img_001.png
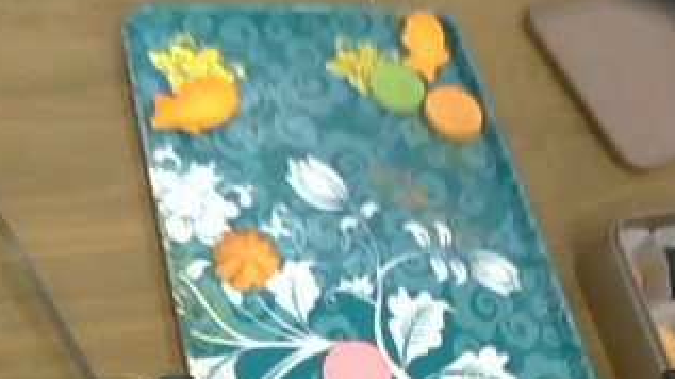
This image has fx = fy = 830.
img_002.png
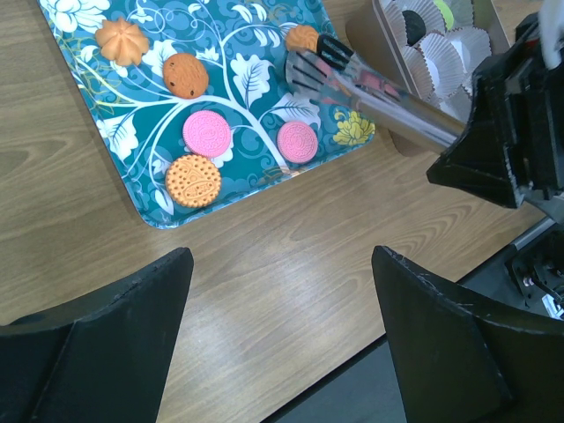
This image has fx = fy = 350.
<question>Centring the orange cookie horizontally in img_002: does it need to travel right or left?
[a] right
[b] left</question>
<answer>a</answer>
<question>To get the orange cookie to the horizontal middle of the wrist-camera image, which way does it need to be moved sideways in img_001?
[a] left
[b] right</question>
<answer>a</answer>
